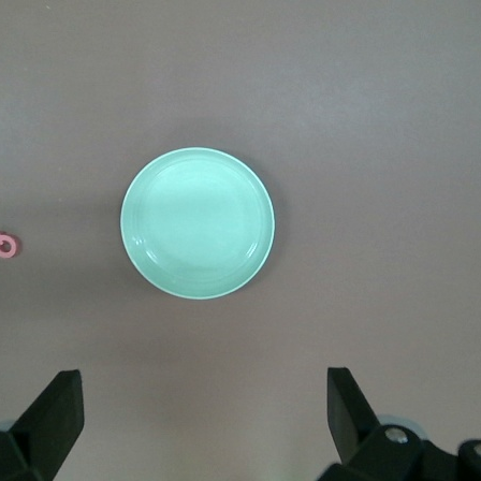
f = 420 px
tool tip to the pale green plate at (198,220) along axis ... 40 centimeters.
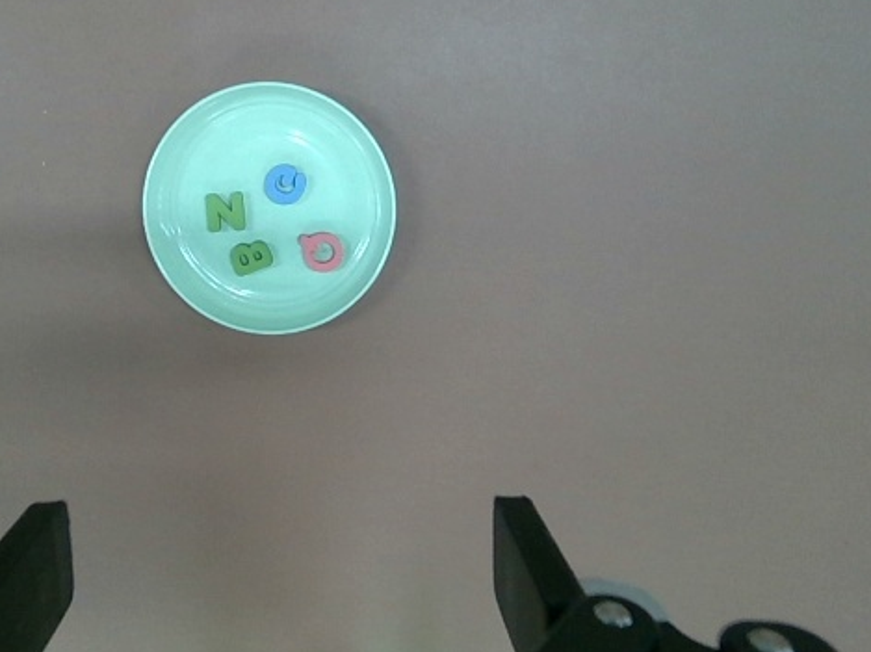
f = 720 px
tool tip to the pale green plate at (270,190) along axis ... 43 centimeters.
